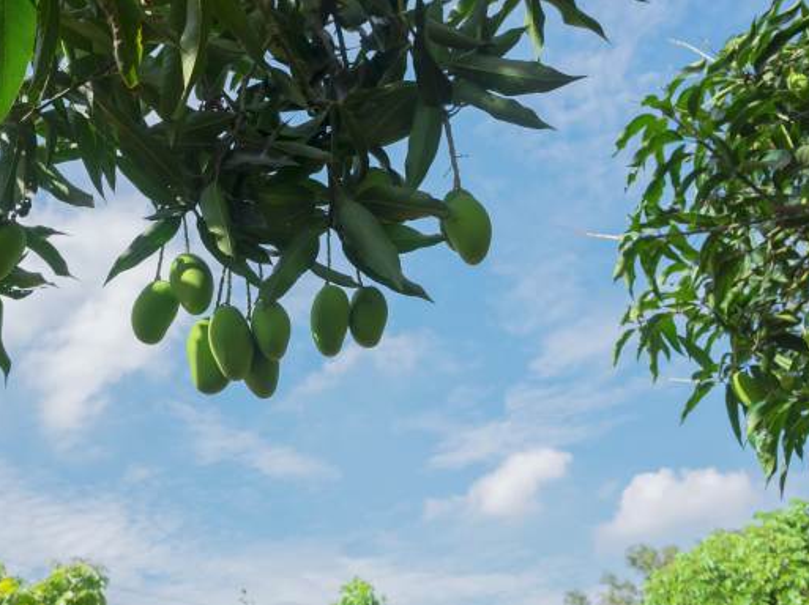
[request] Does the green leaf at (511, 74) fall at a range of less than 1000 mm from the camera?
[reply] no
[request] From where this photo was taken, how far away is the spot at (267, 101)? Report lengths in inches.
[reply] 88.6
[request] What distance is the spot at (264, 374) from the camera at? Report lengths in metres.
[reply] 2.349
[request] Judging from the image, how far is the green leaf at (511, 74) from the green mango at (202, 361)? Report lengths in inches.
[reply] 24.5
